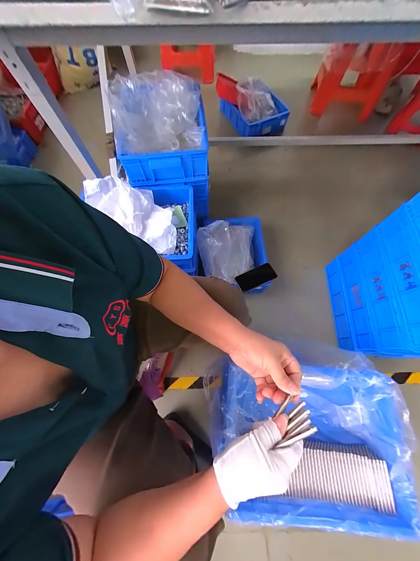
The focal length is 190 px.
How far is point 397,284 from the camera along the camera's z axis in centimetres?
57.6

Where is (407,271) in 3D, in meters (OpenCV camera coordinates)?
(0.558, -0.026, 0.546)

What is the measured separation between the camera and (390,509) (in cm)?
42.4

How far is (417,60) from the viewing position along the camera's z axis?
1160mm

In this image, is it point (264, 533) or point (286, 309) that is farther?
point (286, 309)

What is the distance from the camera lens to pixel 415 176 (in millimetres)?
1202

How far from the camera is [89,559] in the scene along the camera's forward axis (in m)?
0.231

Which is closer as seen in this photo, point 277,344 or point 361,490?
point 277,344

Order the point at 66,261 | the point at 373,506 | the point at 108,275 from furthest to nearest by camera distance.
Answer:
the point at 373,506 → the point at 108,275 → the point at 66,261

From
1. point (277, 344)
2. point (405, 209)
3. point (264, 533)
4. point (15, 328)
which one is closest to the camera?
point (15, 328)

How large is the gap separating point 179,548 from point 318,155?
1.538 metres

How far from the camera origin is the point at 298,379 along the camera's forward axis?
305mm

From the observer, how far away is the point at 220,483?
24.2 centimetres

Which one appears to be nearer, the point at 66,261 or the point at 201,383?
the point at 66,261

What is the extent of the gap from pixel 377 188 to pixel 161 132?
1404 mm

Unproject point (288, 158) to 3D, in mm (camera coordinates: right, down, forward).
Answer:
(455, -708, 1126)

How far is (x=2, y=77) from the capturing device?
0.937 meters

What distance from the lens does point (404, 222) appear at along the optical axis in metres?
0.555

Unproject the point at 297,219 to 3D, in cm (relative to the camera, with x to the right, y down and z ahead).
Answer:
(63.4, -44.1, 139.8)

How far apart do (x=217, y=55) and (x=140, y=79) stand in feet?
4.736

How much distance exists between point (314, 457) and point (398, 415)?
217 mm

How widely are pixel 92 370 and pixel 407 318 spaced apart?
74.9 centimetres

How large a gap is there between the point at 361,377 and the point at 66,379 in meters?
0.624
